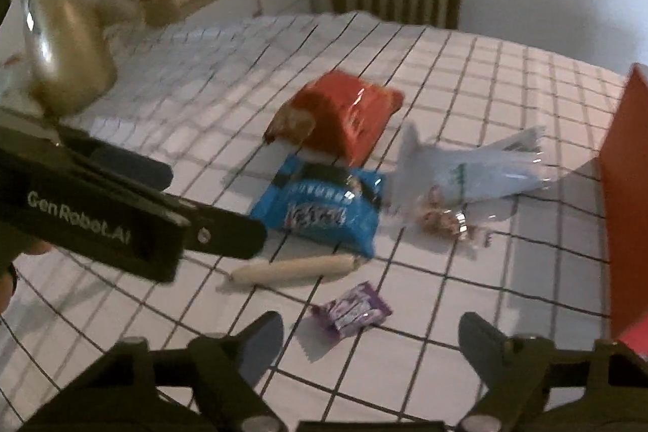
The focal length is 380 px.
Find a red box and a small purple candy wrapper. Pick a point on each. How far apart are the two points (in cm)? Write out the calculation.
Red box: pixel (647, 215), depth ≈ 19.0 cm
Small purple candy wrapper: pixel (353, 310), depth ≈ 21.8 cm
Gap across the image ≈ 19.3 cm
Depth gap = 21.8 - 19.0 = 2.8 cm
Total distance = √(gap across the image² + depth gap²) = √(19.3² + 2.8²) = 19.5 cm
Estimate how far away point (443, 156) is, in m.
0.263
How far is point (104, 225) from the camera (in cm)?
8.3
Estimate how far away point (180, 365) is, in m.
0.077
